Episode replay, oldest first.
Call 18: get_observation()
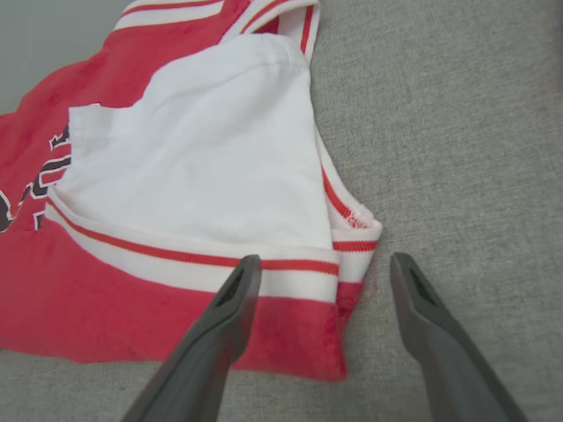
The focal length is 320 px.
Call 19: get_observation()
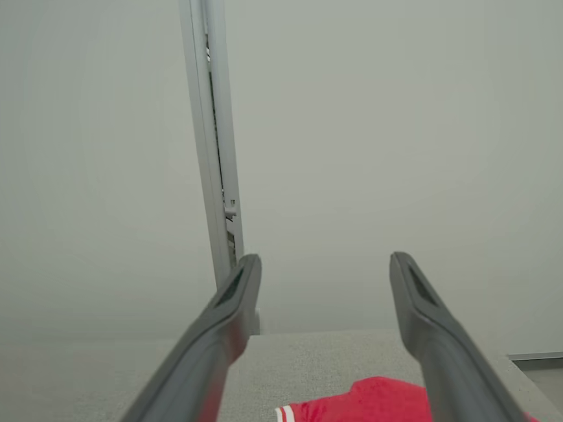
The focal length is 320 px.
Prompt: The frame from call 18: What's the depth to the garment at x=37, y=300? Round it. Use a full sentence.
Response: The camera's distance to the garment at x=37, y=300 comes out to 17 cm.

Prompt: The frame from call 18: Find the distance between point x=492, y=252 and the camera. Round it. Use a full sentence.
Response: The range from the camera to point x=492, y=252 is 9 cm.

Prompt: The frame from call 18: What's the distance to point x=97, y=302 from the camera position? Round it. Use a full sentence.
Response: The depth of point x=97, y=302 is 14 cm.

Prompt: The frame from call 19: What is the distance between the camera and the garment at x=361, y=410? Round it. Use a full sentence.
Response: Seen from the camera, the garment at x=361, y=410 lies at a depth of 24 cm.

